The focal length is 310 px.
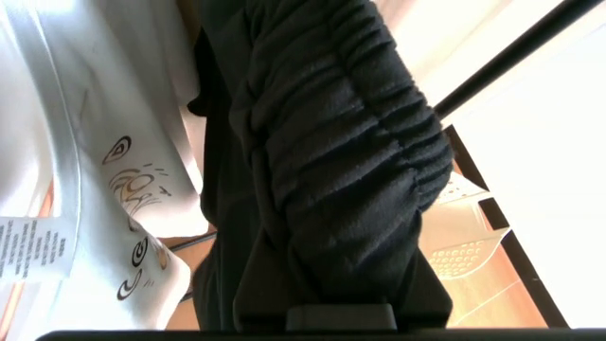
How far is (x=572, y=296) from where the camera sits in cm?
122.0

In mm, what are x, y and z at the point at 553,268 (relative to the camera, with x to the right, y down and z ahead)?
(1016, 404, 1253)

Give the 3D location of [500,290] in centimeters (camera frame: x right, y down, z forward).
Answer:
(85.8, 52.7, 134.0)

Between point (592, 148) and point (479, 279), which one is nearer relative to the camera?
point (592, 148)

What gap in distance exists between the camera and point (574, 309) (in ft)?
4.013

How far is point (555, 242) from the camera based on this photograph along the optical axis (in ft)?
4.021

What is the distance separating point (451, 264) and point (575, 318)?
2.154ft

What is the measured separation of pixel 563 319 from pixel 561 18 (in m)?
1.524

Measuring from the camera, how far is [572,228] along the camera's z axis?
1.158 meters

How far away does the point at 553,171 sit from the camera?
3.846 ft

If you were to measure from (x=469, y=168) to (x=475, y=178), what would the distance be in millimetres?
58

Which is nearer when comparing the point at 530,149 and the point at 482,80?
the point at 482,80

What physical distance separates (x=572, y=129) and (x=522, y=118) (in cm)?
17.2

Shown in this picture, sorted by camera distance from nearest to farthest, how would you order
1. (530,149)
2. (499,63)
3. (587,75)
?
1. (499,63)
2. (587,75)
3. (530,149)

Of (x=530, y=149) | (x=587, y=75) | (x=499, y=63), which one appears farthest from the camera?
(x=530, y=149)

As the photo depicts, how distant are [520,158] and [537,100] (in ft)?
0.789

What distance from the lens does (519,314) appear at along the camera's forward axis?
1.317m

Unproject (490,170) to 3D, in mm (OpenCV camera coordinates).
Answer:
(853, 6, 1404)

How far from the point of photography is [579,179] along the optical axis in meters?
1.104

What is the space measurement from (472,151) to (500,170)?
154 mm

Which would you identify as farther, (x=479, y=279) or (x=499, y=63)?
(x=479, y=279)

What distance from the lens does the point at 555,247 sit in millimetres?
1230

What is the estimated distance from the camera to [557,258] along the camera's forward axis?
1232mm
